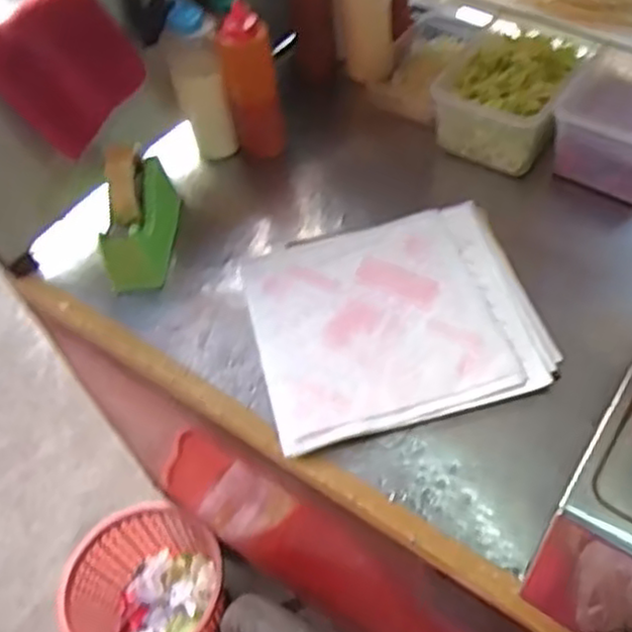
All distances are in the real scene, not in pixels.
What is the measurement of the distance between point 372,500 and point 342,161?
523 mm

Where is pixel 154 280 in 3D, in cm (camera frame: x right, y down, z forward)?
(-18.3, -4.2, 84.9)

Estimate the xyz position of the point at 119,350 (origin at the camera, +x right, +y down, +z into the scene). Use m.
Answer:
(-0.206, 0.036, 0.788)

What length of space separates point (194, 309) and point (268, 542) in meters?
0.662

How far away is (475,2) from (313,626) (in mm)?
1046

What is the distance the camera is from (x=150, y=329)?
82.8cm

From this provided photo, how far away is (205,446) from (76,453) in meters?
0.448

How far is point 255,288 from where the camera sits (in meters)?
0.829

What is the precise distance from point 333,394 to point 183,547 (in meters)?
0.952

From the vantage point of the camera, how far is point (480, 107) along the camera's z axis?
0.845m

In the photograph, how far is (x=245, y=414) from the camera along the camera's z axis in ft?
2.423

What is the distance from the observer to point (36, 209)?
84.5 centimetres

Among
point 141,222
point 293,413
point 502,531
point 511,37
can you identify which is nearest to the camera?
point 502,531

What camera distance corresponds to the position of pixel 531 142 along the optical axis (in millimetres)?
845

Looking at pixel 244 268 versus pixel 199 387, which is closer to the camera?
pixel 199 387

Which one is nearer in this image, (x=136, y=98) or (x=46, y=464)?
(x=136, y=98)

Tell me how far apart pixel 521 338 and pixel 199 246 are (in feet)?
1.359

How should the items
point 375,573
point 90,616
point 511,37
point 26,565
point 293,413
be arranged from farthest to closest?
1. point 26,565
2. point 90,616
3. point 375,573
4. point 511,37
5. point 293,413

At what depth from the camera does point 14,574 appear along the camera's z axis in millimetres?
1734

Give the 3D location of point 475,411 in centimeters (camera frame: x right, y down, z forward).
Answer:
(16.0, 9.5, 71.3)

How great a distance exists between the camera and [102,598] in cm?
148.7

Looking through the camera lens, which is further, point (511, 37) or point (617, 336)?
point (511, 37)

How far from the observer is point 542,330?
0.746 metres
